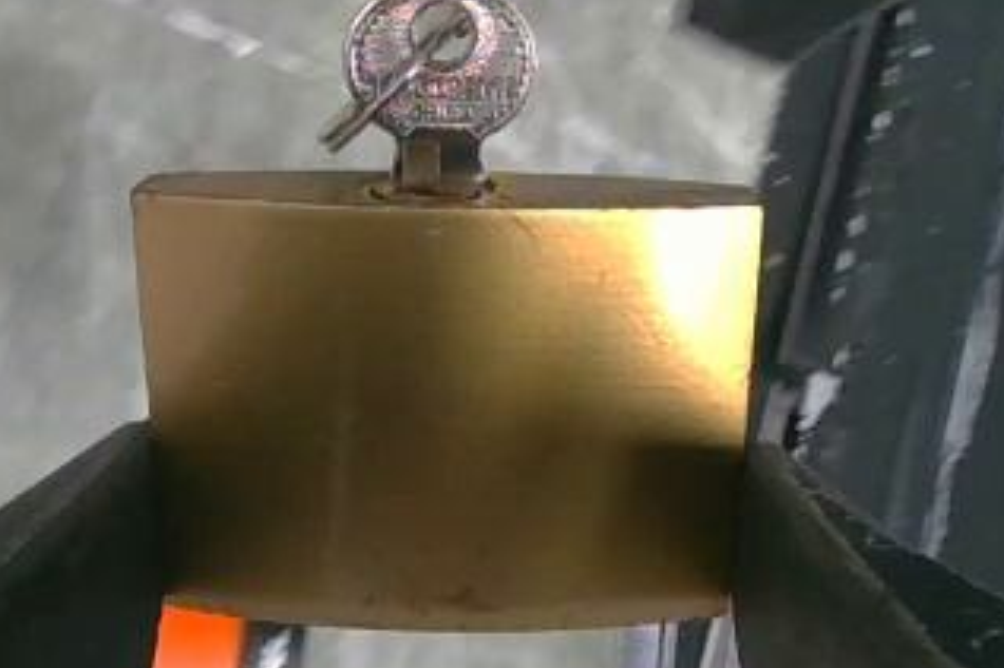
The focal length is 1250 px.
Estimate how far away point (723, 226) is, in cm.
13.0
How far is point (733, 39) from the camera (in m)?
0.144
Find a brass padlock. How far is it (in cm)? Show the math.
Pixel: (448, 390)
Endpoints: (140, 305), (752, 305)
Span in pixels = 752 − 140 = 612 px
True span ≈ 6.5 cm
Depth = focal length × true span ÷ span in pixels = 1250 × 6.5 ÷ 612 = 13.3 cm
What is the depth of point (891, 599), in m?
0.095
